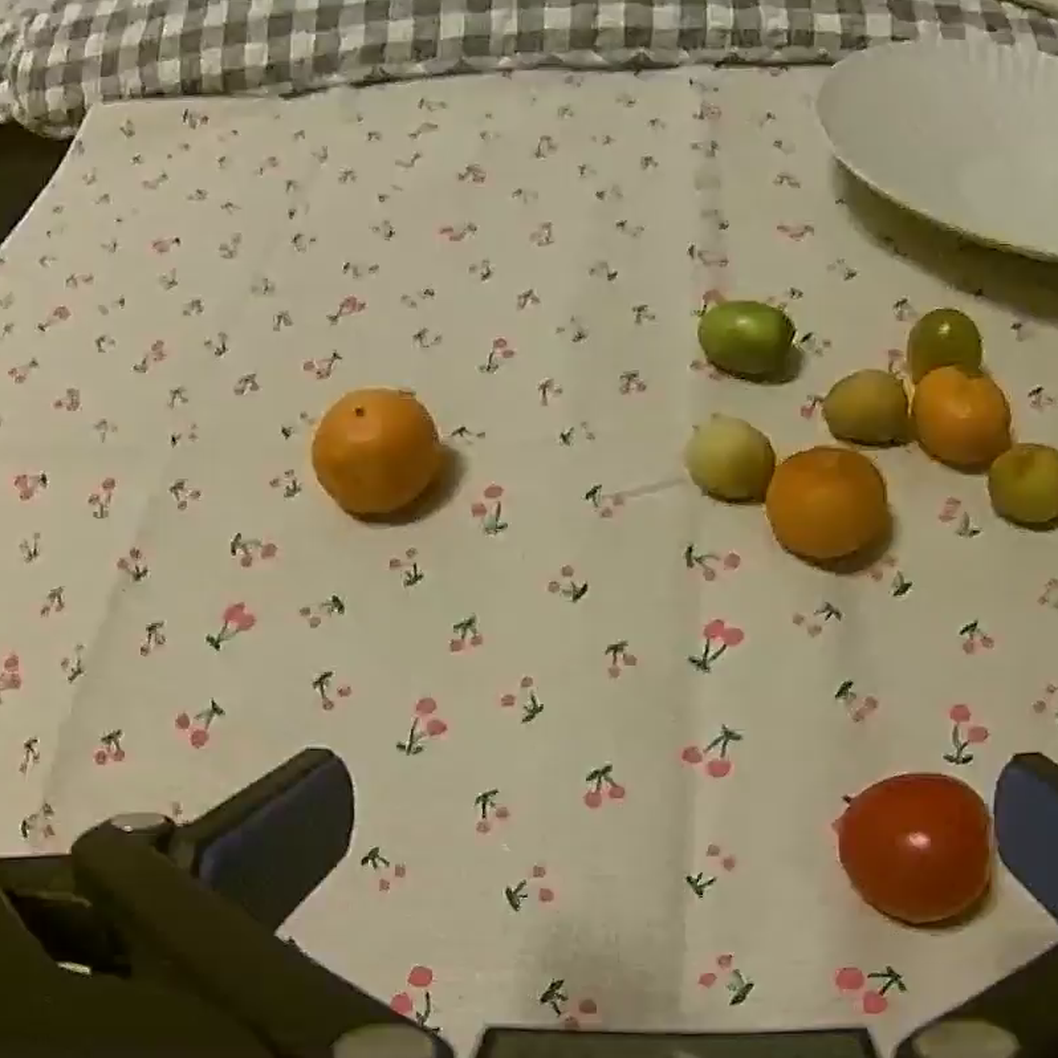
> If the arm must grab whichever item is horizontally nearer the right edge of the image, which does it take, the red tomato near [911, 837] or the orange near [373, 447]?
The red tomato
> From the camera's view, to catch the pale yellow fruit near [727, 454] before it topples sideways into the orange near [373, 447], put the support on its left or right side?
Left
> Which way, right or left, is the wrong direction to pan the camera to centre the white ribbed plate near [1036, 154]?
Left
> Which way should a virtual pan shift the view, left or right, so that the pale yellow fruit near [727, 454] drifts toward the centre?
Right
> If the image were cropped to keep only x >= width / 2, would the white ribbed plate near [1036, 154] be cut out?
No
